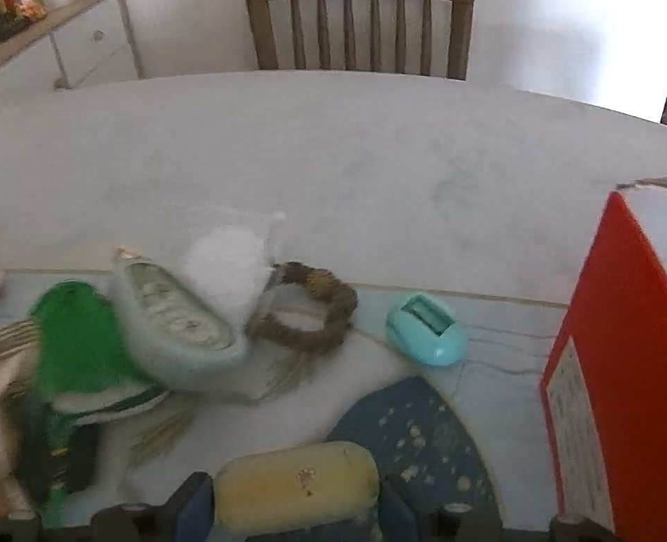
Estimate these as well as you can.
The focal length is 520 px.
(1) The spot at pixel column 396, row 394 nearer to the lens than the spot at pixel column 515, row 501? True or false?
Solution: false
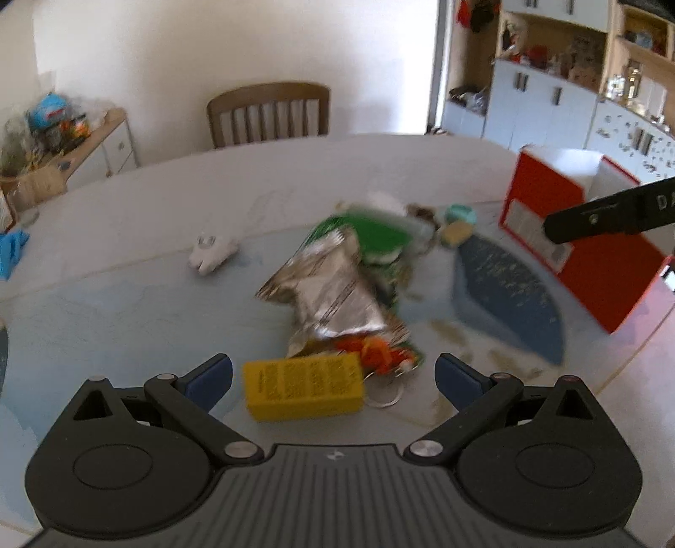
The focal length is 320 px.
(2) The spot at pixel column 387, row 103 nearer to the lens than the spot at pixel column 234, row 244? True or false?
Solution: false
